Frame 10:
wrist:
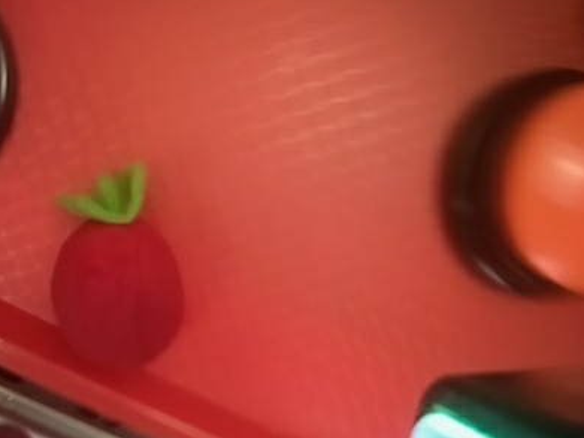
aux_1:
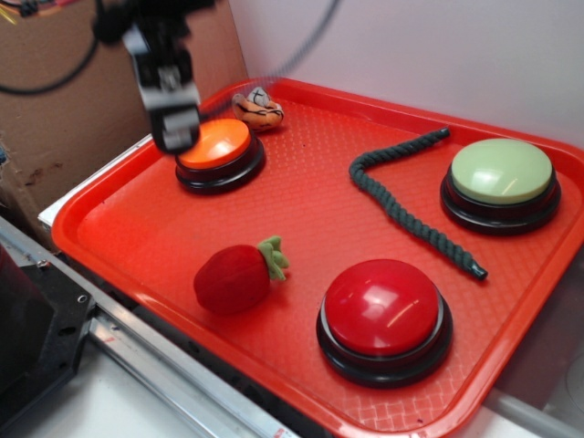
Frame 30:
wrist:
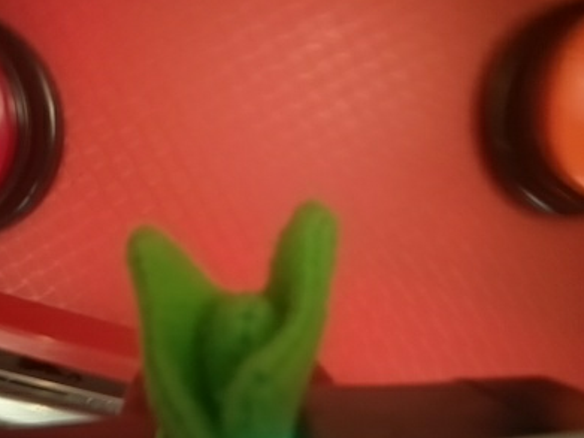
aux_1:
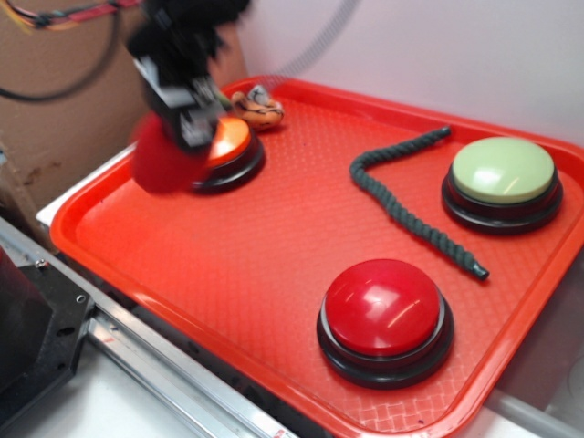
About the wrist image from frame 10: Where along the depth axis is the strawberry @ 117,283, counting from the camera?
It's about 14.4 centimetres away.
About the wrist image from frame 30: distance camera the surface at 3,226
Roughly 17.4 centimetres from the viewpoint.
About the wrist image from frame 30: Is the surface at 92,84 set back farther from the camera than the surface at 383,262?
No.
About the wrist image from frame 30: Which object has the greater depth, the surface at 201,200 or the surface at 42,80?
It's the surface at 201,200.
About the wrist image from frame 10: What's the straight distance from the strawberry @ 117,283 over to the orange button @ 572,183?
Straight line: 15.0 centimetres.
